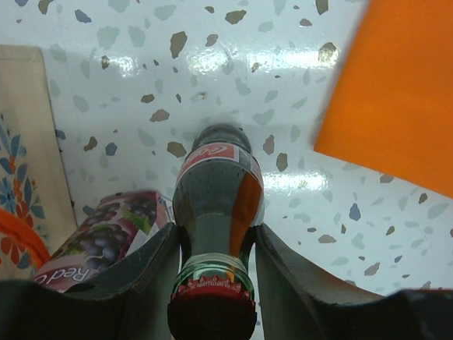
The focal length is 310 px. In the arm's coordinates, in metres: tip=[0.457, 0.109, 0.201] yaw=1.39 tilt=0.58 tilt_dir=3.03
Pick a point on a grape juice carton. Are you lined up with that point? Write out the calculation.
Grape juice carton: pixel (101, 242)
Going straight down, the gripper lands at: (217, 228)
Offset right in the image ≈ -0.097 m
Offset up in the image ≈ -0.049 m
Image right, in the arm's axes = (cos(yaw), sin(yaw)) = (cos(1.39), sin(1.39)) = (0.180, 0.984)
Image up, in the arm's axes = (-sin(yaw), cos(yaw)) = (-0.984, 0.180)
Move = offset right × image right + offset up × image up = -0.097 × (0.180, 0.984) + (-0.049) × (-0.984, 0.180) = (0.031, -0.104) m
Goal = tip + move = (0.457, 0.109) + (0.031, -0.104) = (0.488, 0.005) m
Length of the move = √(0.031² + (-0.104)²) = 0.109 m
Lined up (within 0.02 m)? 0.109 ≥ 0.02, so no
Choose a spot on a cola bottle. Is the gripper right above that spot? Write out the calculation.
Cola bottle: pixel (215, 195)
Going straight down, the gripper lands at: (217, 228)
Offset right in the image ≈ -0.002 m
Offset up in the image ≈ 0.014 m
Image right, in the arm's axes = (cos(yaw), sin(yaw)) = (cos(1.39), sin(1.39)) = (0.180, 0.984)
Image up, in the arm's axes = (-sin(yaw), cos(yaw)) = (-0.984, 0.180)
Move = offset right × image right + offset up × image up = -0.002 × (0.180, 0.984) + 0.014 × (-0.984, 0.180) = (-0.014, 0.001) m
Goal = tip + move = (0.457, 0.109) + (-0.014, 0.001) = (0.443, 0.110) m
Length of the move = √((-0.014)² + 0.001²) = 0.014 m
Lined up (within 0.02 m)? 0.014 < 0.02, so yes
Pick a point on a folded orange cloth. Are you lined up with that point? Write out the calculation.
Folded orange cloth: pixel (401, 93)
Going straight down, the gripper lands at: (217, 228)
Offset right in the image ≈ 0.157 m
Offset up in the image ≈ 0.066 m
Image right, in the arm's axes = (cos(yaw), sin(yaw)) = (cos(1.39), sin(1.39)) = (0.180, 0.984)
Image up, in the arm's axes = (-sin(yaw), cos(yaw)) = (-0.984, 0.180)
Move = offset right × image right + offset up × image up = 0.157 × (0.180, 0.984) + 0.066 × (-0.984, 0.180) = (-0.037, 0.166) m
Goal = tip + move = (0.457, 0.109) + (-0.037, 0.166) = (0.420, 0.275) m
Length of the move = √((-0.037)² + 0.166²) = 0.170 m
Lined up (within 0.02 m)? 0.170 ≥ 0.02, so no
